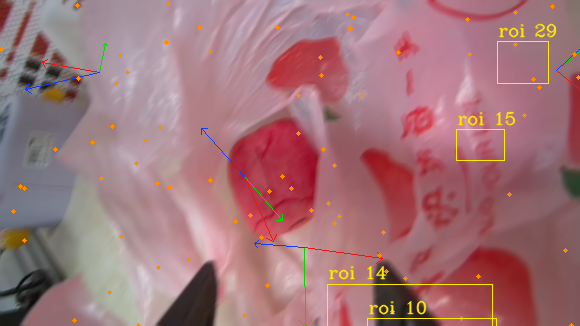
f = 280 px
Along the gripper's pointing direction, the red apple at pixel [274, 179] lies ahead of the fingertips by 8.3 centimetres.
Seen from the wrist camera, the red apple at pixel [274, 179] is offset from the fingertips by 1.0 centimetres left.
